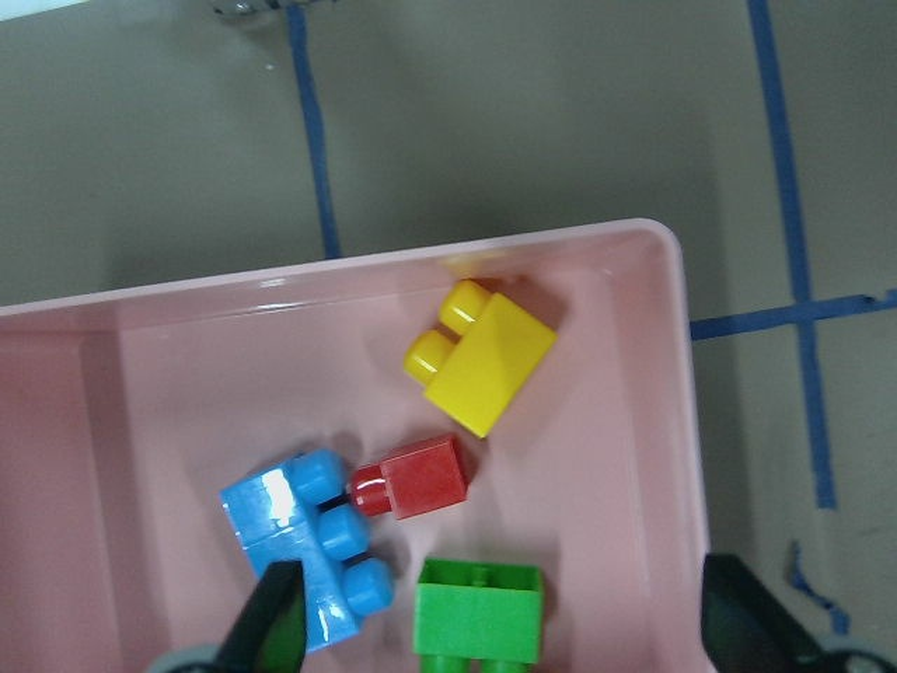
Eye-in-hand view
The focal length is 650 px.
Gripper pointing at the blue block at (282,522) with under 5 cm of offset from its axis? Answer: nope
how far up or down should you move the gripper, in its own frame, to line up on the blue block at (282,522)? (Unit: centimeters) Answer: down: 5.5 cm
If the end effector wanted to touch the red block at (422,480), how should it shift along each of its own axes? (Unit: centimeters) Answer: left: 2.7 cm, then down: 3.2 cm, then forward: 16.4 cm
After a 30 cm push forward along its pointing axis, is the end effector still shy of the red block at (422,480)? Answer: nope
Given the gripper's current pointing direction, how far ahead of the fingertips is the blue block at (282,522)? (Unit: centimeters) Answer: 16.4 cm
